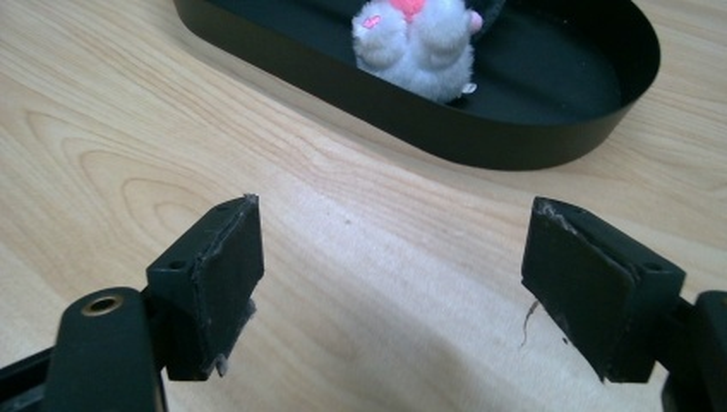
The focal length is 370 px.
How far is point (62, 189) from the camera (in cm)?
16.1
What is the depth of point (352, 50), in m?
0.218
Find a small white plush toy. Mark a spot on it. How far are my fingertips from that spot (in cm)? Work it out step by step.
Where the fingertips would meet: pixel (392, 227), depth ≈ 11.2 cm
Small white plush toy: pixel (412, 48), depth ≈ 17.2 cm
Ahead = object depth - fingertip depth = 17.2 - 11.2 = 6.0 cm
Right of the fingertips ≈ 1.4 cm
Down from the fingertips ≈ -7.9 cm
Distance = √(ahead² + right² + down²) = √(6.0² + 1.4² + (-7.9)²) = 10.0 cm
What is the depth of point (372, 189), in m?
0.165
